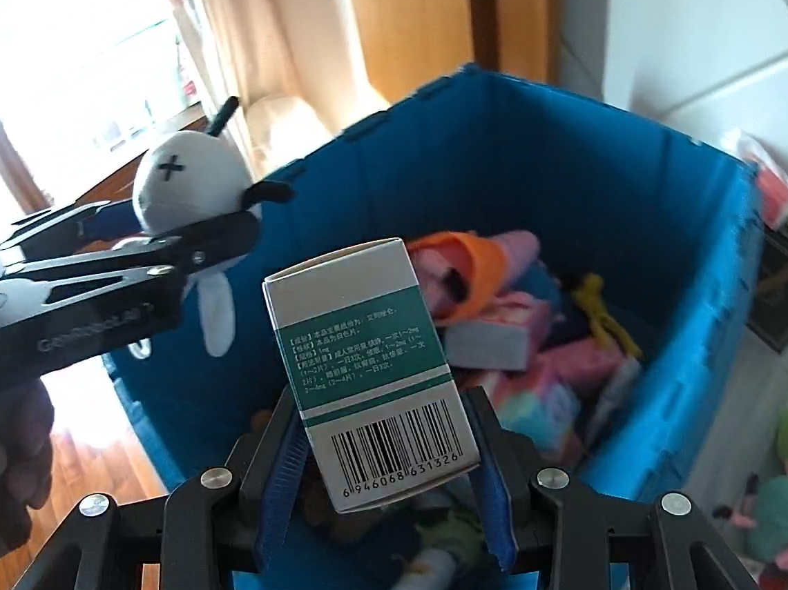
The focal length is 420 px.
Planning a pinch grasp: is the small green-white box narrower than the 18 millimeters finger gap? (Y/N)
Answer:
N
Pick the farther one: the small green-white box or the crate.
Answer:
The crate
